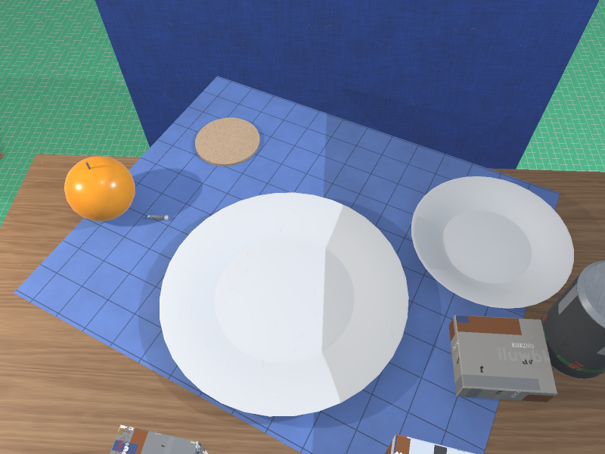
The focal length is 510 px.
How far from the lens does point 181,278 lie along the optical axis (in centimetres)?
55.5

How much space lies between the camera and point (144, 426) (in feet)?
1.578

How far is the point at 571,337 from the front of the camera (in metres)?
0.458

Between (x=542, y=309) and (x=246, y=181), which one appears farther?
(x=246, y=181)

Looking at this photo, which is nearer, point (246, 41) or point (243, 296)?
point (243, 296)

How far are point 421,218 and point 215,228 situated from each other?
0.243 meters

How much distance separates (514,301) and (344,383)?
0.200 metres

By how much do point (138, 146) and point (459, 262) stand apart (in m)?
1.497

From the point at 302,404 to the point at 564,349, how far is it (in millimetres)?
251

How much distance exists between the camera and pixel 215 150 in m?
0.681

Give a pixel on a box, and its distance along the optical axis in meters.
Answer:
[501, 359], 0.485 meters

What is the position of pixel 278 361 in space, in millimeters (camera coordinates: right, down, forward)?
(-24, 136, 511)

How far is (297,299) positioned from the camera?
0.551 m

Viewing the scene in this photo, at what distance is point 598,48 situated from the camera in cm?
209.7

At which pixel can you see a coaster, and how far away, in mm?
(227, 141), 689 mm

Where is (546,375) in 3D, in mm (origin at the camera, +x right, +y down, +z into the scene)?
(229, 140, 475)

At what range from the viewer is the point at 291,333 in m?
0.528

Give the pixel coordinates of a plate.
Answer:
(492, 242)

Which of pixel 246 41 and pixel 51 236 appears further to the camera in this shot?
pixel 246 41

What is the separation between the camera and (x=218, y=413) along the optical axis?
487 millimetres
